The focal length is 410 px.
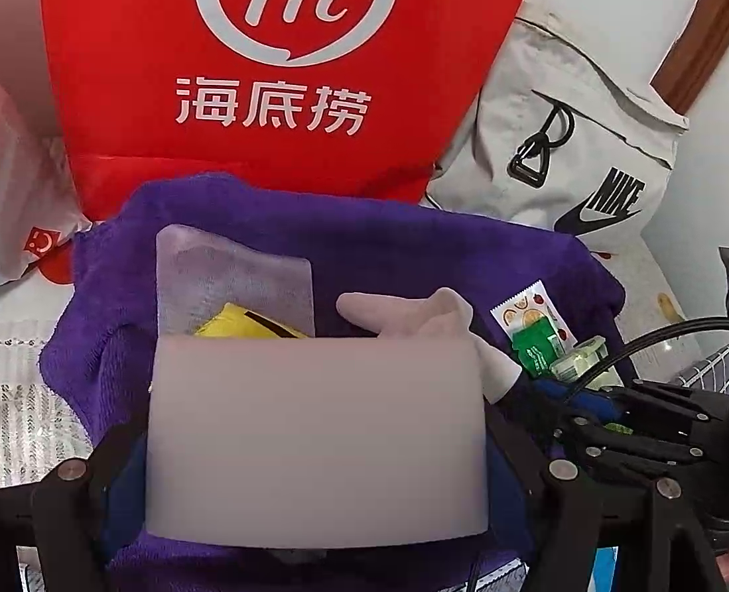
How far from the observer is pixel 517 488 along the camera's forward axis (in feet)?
0.249

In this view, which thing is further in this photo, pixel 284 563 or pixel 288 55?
pixel 288 55

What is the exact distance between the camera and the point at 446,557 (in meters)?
0.147

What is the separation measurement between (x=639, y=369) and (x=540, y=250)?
163 millimetres

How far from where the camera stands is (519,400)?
19.6 centimetres

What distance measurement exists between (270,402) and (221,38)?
0.150 metres

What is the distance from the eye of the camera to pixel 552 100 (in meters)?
0.243

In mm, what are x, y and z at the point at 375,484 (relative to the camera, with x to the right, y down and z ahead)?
(3, 44, 87)

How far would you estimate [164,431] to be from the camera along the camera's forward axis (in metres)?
0.085

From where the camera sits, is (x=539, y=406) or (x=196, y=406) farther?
(x=539, y=406)

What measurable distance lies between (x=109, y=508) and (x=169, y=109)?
17.6 cm

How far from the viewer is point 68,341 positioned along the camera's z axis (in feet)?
0.467

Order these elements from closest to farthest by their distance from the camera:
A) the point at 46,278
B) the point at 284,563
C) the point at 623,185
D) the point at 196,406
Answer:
the point at 196,406, the point at 284,563, the point at 46,278, the point at 623,185

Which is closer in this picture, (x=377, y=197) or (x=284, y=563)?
(x=284, y=563)

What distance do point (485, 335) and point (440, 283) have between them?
4.6cm

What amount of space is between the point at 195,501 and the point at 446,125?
221 millimetres

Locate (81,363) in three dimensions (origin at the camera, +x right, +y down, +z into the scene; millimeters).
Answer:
(-118, 30, 140)

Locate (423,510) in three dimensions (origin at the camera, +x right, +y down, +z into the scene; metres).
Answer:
(0.015, 0.051, 0.087)

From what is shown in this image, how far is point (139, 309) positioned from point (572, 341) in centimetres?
29.4

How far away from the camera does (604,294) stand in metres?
0.291

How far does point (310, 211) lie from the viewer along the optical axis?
229mm

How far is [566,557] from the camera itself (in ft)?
0.177

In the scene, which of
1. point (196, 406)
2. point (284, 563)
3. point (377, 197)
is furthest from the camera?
point (377, 197)
